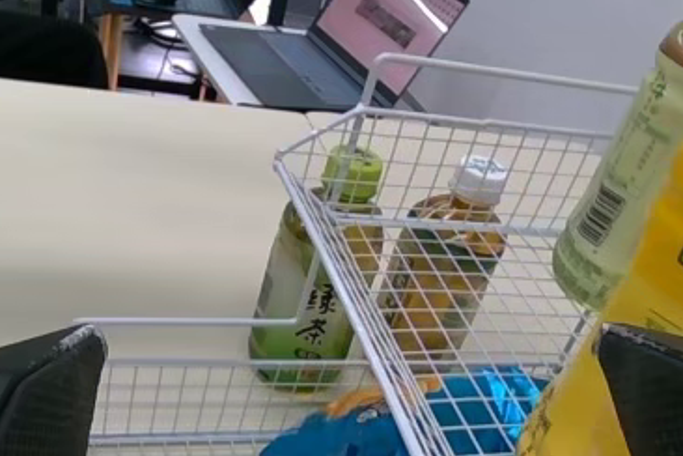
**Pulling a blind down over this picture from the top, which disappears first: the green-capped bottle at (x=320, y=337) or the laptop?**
the laptop

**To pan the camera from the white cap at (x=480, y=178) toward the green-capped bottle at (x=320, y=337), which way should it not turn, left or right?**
right

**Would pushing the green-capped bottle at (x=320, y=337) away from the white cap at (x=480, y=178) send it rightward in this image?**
no

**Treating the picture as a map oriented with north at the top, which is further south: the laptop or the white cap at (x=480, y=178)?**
the white cap

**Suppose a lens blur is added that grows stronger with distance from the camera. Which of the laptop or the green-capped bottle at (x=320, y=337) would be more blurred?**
the laptop

